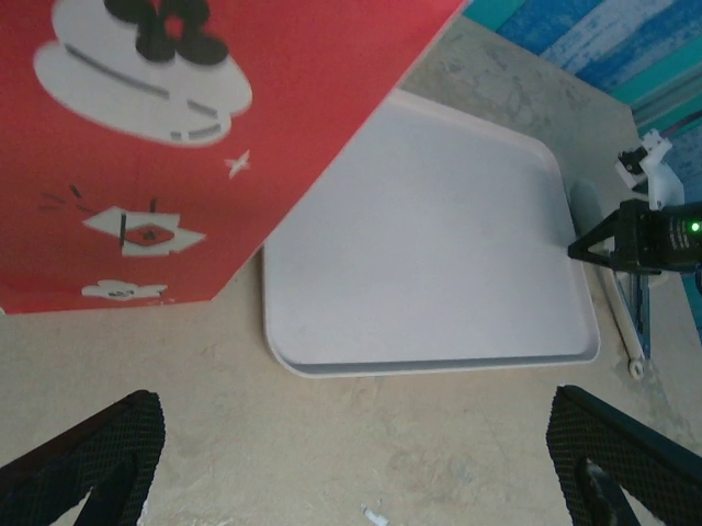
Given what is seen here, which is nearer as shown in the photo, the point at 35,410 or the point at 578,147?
the point at 35,410

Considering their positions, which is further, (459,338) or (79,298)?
(459,338)

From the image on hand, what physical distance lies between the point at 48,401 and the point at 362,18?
243 millimetres

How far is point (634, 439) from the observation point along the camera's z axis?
0.068 meters

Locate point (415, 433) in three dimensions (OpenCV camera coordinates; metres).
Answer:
(0.048, 0.130, 0.327)

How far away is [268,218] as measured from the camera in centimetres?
15.7

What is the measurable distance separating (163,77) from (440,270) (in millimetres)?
328

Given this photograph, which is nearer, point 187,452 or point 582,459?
point 582,459

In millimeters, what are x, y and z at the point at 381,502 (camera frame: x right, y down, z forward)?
(20, 167, 297)

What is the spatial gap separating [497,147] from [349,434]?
1.193 feet

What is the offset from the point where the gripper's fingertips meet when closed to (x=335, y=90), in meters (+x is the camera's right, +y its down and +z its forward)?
(-0.005, -0.073, 0.003)

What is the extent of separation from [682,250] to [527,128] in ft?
0.803

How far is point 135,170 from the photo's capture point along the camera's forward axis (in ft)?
0.384

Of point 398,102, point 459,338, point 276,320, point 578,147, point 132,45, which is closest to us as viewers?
point 132,45

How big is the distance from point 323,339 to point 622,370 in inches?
15.31

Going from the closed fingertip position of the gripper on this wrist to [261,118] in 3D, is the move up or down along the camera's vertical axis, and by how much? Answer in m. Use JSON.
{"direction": "up", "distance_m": 0.069}

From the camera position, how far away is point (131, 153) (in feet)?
0.361

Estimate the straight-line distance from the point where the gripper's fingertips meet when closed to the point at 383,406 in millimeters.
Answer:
237

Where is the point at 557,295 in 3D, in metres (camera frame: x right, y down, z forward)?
(0.226, 0.035, 0.470)

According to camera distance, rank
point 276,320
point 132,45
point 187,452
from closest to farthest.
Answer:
point 132,45 → point 187,452 → point 276,320

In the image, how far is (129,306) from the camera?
0.244 m

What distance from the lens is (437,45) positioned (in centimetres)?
49.9

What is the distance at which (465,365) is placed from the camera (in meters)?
0.371

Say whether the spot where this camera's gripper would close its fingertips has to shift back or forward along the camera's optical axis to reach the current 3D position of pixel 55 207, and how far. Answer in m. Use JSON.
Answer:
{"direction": "forward", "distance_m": 0.034}

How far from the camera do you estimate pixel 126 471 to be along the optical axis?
8.3 centimetres

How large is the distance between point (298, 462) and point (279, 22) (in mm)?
263

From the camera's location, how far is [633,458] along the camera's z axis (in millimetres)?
68
